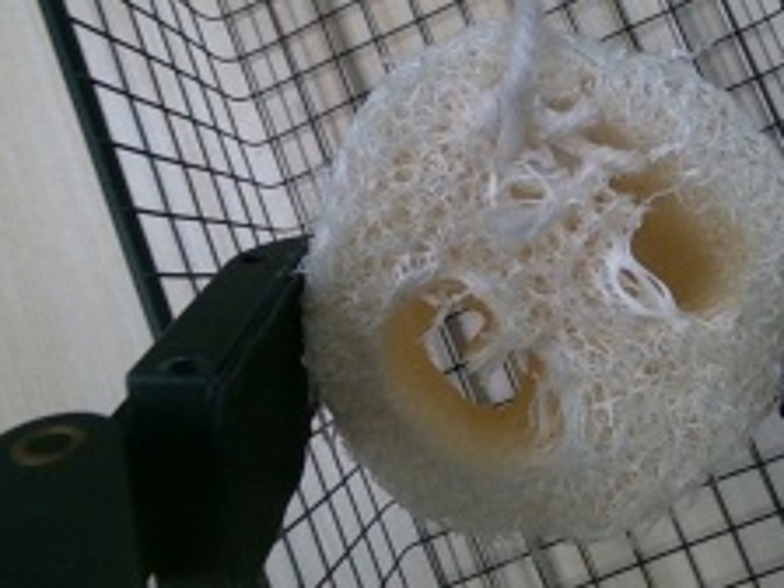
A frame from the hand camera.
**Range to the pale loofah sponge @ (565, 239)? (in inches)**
2.9 inches

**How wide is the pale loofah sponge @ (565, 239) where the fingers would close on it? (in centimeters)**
5.0 centimeters

